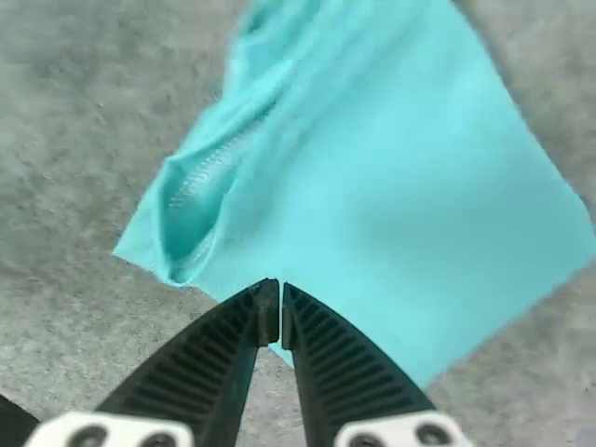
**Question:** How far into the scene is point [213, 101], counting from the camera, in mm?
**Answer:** 174 mm from the camera.

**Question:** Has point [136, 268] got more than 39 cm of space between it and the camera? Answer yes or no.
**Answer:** No

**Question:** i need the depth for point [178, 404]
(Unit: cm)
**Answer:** 8 cm.

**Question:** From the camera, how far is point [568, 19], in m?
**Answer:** 0.16 m, roughly.

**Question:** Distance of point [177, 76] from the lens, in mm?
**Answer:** That's 170 mm.

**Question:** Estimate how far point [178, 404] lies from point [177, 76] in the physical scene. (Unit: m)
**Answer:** My estimate is 0.13 m.

